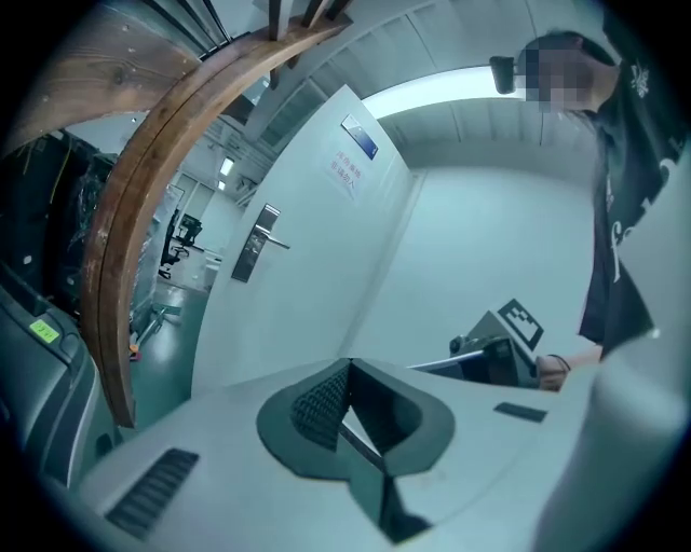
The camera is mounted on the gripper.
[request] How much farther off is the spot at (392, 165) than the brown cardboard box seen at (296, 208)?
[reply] not visible
